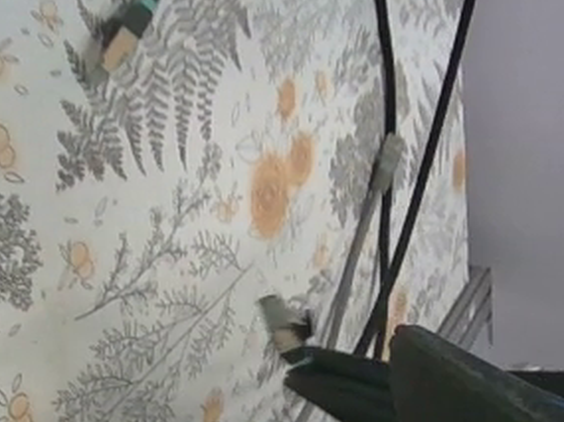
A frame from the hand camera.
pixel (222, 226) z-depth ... 38.4cm
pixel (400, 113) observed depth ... 60.0cm
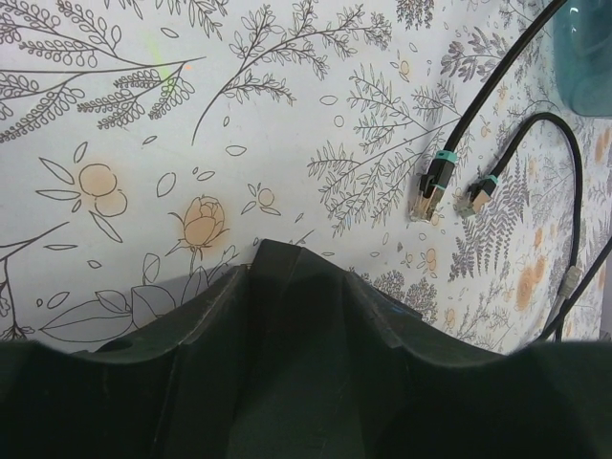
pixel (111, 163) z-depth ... 11.7cm
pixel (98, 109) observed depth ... 11.3cm
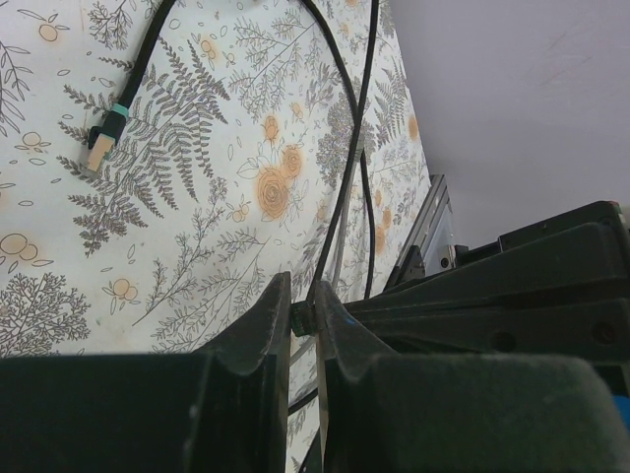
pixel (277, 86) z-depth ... 34.0cm
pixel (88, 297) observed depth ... 21.2cm
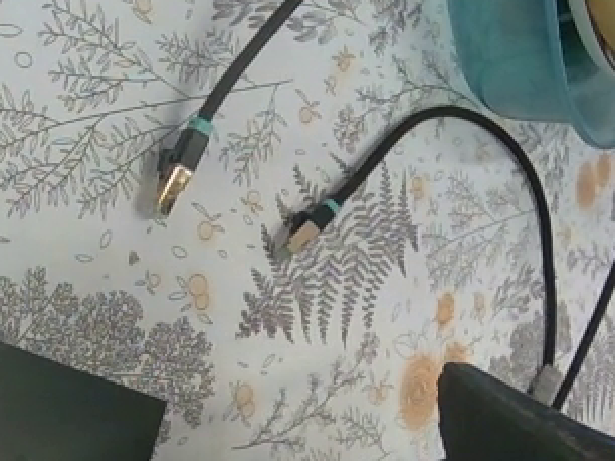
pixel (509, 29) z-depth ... 44.7cm
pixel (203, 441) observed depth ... 34.2cm
